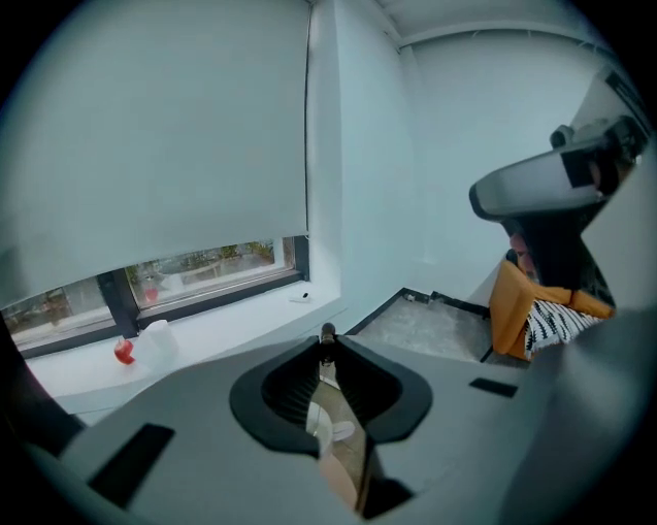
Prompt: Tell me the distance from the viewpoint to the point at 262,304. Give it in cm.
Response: 66.9 cm

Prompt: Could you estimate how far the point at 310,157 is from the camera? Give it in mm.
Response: 676 mm

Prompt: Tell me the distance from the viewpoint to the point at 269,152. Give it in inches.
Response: 21.5 in

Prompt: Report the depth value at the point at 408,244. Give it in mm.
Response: 1265 mm

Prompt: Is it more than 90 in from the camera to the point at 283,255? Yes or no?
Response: no

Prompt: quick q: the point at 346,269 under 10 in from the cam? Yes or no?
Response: no

